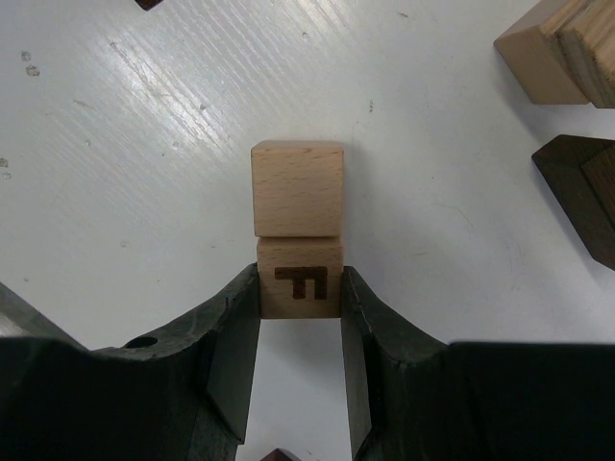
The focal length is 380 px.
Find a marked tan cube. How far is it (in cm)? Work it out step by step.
Location: (288, 252)
Endpoints: (260, 278), (341, 277)
Apparent size = sqrt((341 - 260)**2 + (278 - 277)**2) = 81 px
True size ~ 2.9 cm
Depth = focal length * true size / apparent size = 380 * 2.9 / 81 = 13.6 cm
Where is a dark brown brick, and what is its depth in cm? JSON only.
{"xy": [577, 192], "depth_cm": 13.9}
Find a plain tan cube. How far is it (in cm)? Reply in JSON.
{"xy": [297, 187], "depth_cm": 12.2}
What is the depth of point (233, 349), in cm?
9.9
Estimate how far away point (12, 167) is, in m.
0.148
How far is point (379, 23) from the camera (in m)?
0.136
